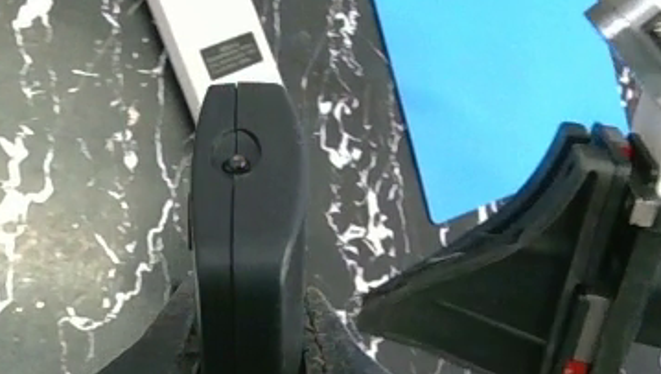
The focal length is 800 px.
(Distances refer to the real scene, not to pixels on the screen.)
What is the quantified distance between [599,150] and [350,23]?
0.715ft

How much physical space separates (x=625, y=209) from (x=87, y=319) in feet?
0.759

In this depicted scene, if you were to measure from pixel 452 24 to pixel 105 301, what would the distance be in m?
0.305

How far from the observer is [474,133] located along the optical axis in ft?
1.782

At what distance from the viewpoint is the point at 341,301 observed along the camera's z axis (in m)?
0.456

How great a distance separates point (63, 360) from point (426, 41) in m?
0.308

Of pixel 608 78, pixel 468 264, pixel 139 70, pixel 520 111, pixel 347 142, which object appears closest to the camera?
pixel 468 264

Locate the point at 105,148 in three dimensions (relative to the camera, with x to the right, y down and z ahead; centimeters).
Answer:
(-10.7, -1.8, 37.2)

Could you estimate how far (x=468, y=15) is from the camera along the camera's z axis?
555 mm

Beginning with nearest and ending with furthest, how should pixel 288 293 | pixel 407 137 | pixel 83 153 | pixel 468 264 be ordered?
pixel 288 293, pixel 468 264, pixel 83 153, pixel 407 137

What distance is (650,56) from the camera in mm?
285

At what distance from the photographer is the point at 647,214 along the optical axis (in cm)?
28.3

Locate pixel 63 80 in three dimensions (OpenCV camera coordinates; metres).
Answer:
(-0.125, -0.050, 0.363)

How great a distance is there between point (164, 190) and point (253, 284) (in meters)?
0.309

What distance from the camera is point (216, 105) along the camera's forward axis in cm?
10.0

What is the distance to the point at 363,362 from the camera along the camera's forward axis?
106mm

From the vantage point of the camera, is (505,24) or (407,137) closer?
(407,137)

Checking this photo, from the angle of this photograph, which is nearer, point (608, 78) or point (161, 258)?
point (161, 258)

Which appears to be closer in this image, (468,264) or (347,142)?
(468,264)

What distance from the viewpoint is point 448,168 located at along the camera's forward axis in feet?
1.721

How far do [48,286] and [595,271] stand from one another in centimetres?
22.8

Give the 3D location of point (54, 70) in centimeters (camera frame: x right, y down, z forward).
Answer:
(-12.8, -5.4, 36.0)

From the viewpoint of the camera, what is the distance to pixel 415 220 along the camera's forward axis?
0.504 metres
